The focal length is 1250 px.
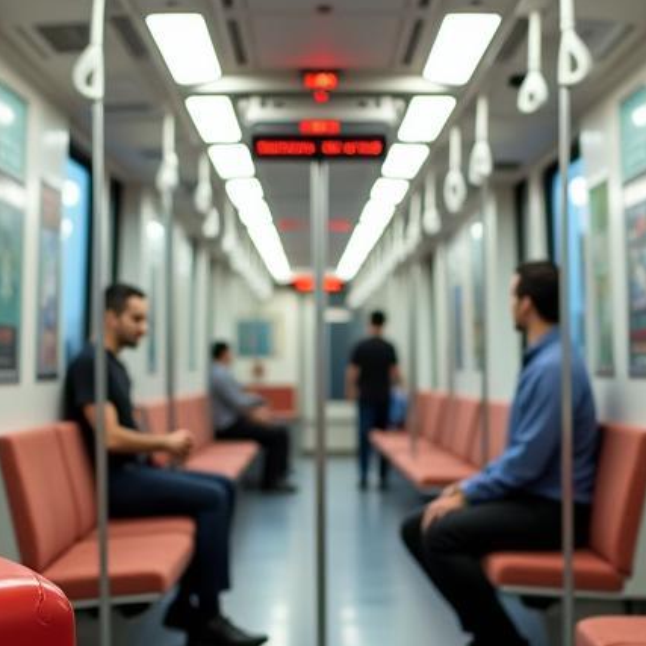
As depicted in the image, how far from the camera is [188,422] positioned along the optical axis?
37.1ft

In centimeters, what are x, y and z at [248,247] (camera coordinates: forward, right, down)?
(1603, -95, -95)

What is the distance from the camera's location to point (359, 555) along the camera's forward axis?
8788mm

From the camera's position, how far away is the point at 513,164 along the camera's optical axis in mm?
9236

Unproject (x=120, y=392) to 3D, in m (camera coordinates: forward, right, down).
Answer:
(6.05, -0.98, 0.34)

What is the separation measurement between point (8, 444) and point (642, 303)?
115 inches

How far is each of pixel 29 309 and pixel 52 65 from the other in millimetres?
1193

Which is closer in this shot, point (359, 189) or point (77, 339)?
point (77, 339)

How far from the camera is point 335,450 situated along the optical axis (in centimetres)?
1936

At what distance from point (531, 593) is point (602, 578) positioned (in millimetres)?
296

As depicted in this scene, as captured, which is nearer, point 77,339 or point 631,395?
point 631,395

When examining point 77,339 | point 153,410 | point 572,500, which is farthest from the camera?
point 153,410

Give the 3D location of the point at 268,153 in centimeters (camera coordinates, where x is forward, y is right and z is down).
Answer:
(534, -23, -71)

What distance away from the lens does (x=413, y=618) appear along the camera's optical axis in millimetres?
6487

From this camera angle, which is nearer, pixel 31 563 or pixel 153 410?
pixel 31 563

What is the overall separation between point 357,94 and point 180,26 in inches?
32.5

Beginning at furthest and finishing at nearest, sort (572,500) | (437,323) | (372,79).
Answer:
(437,323) > (372,79) > (572,500)

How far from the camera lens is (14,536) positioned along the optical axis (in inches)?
198

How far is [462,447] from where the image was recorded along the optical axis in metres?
10.7

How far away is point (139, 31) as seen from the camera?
219 inches

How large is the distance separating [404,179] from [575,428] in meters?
4.56

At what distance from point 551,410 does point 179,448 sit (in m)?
1.87

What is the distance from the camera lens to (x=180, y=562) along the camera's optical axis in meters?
5.21
